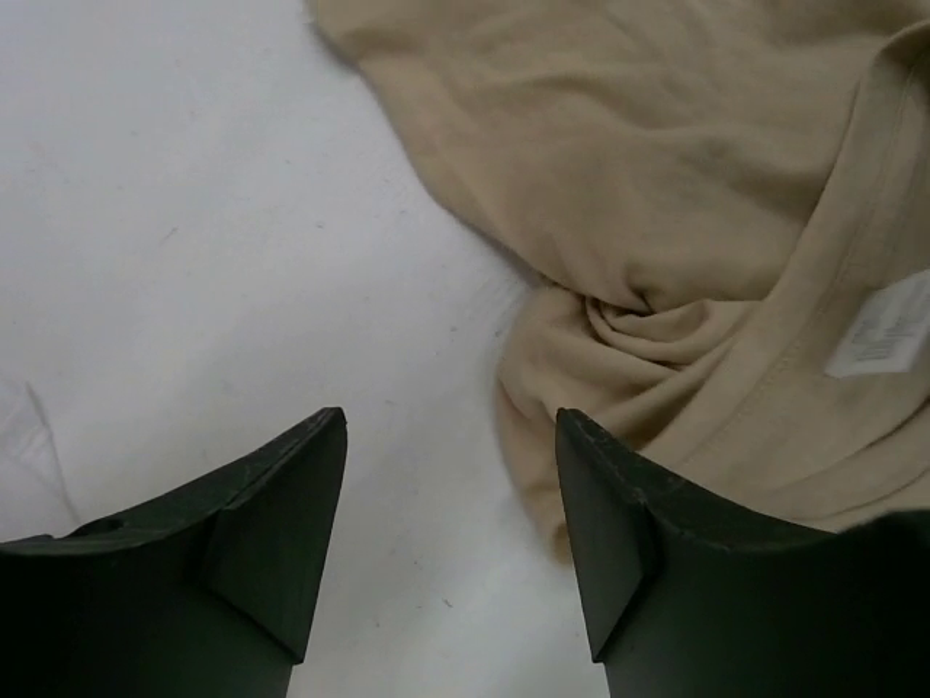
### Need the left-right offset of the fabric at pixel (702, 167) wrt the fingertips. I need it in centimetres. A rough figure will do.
right 9

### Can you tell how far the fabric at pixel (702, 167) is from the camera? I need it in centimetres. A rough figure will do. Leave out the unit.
21

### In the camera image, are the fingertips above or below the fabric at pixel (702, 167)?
below

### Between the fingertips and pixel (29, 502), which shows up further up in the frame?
the fingertips

